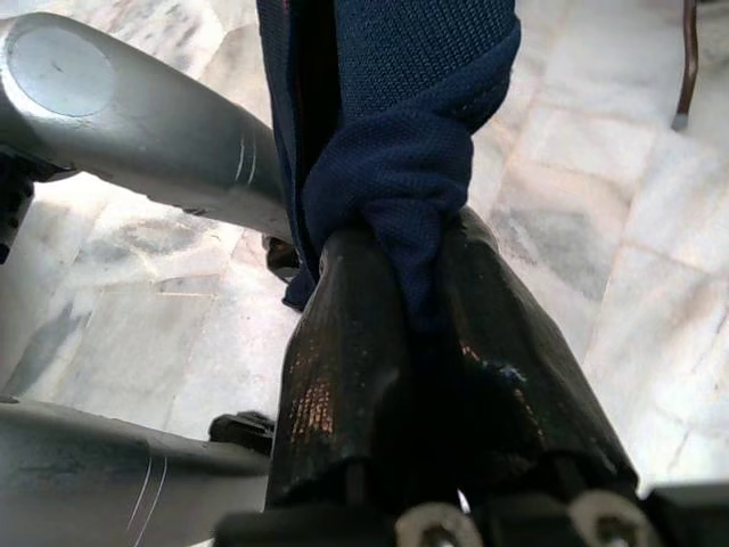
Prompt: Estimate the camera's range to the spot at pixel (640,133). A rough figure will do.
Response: 915 mm

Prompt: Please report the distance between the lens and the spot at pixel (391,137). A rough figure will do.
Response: 76 mm

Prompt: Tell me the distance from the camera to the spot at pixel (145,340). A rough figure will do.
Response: 870 mm

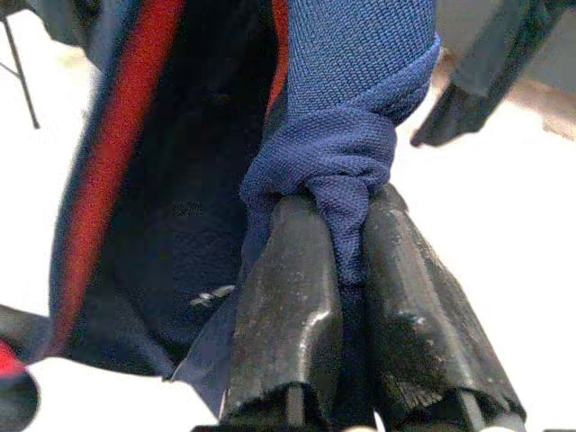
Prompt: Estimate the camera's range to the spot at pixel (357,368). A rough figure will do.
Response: 65 mm

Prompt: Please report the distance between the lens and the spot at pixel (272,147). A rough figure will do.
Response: 85 mm

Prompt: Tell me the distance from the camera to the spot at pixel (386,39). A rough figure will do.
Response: 80 mm

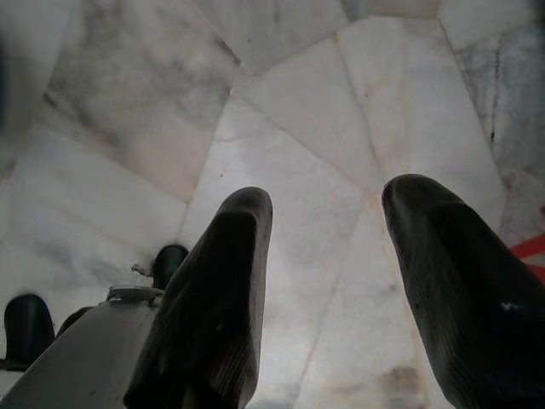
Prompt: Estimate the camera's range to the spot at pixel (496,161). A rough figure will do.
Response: 743 mm

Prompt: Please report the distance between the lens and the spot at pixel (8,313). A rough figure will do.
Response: 609 mm

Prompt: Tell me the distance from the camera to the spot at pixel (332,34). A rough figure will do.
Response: 682 mm

